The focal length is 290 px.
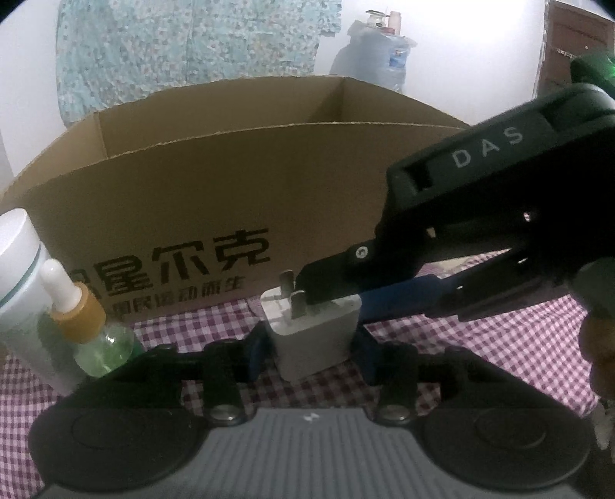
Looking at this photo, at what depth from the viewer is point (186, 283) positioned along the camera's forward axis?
0.506 feet

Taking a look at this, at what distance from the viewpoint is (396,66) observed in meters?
1.095

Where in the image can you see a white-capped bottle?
(17, 276)

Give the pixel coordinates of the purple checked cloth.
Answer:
(481, 346)

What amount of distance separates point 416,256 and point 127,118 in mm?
321

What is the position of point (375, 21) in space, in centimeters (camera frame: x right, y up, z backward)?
(32.3, 121.6, -103.0)

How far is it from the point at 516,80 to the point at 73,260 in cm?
287.9

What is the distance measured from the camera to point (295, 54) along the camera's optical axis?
1.115 metres

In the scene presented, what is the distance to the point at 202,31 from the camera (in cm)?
87.7

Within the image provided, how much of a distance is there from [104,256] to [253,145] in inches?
3.75

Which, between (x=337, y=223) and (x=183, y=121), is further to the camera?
(x=183, y=121)

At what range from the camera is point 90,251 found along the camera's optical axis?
4.47 inches

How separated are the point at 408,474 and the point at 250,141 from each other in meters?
0.126

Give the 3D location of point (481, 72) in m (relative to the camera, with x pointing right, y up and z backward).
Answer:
(1.239, 1.388, -1.466)

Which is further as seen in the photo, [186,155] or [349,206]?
[349,206]

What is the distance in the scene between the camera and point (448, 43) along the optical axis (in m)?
1.256

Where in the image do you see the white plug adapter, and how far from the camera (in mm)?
(313, 338), 121 mm

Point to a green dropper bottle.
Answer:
[87,326]

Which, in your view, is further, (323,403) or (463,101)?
(463,101)

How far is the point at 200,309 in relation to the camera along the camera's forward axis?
0.569 ft

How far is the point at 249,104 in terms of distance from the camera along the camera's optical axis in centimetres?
28.9

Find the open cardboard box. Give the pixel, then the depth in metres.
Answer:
(238, 184), 0.127 metres
